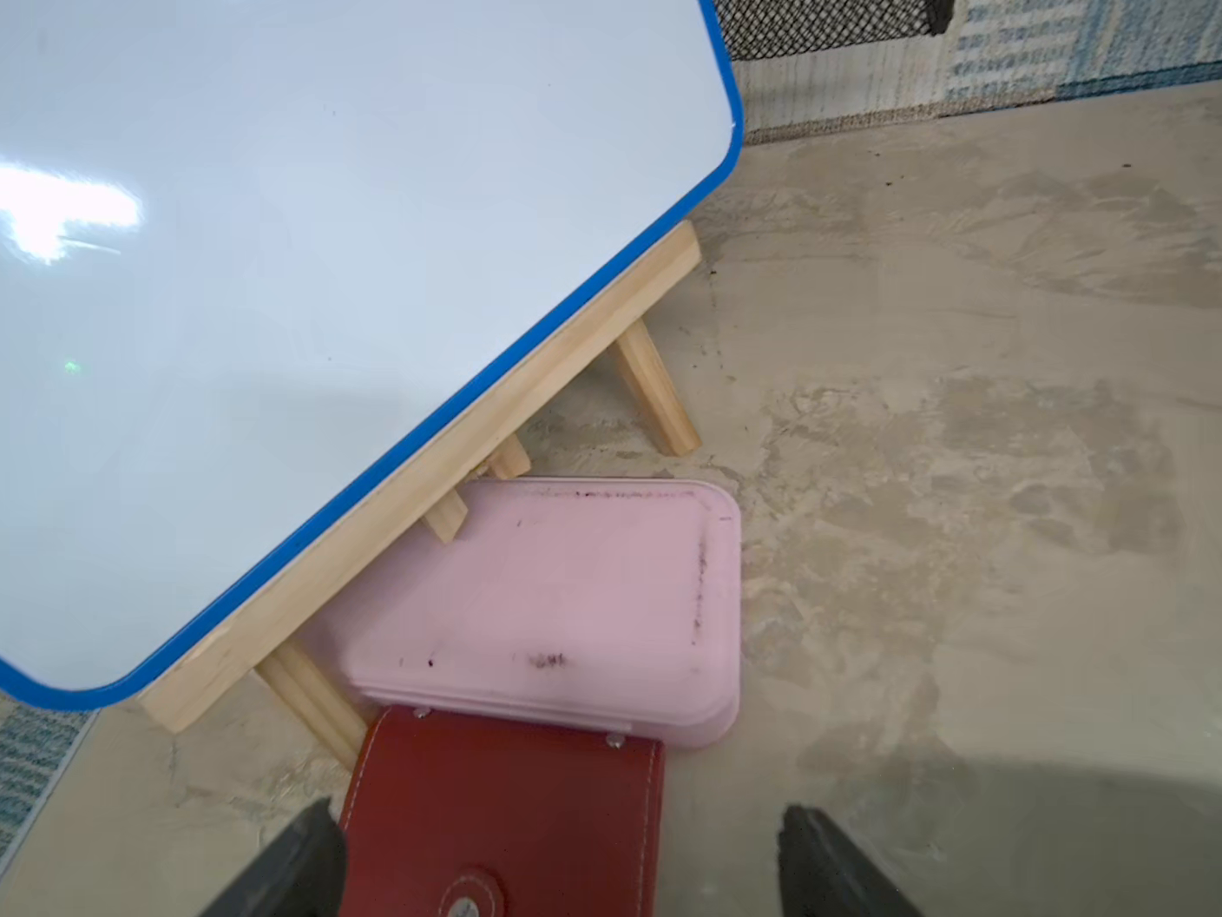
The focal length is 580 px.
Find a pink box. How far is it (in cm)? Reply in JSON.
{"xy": [572, 616], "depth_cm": 20.3}
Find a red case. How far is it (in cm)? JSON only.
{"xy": [509, 815], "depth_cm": 18.2}
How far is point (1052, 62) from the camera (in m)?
0.365
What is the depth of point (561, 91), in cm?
18.5
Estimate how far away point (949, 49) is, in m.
0.371
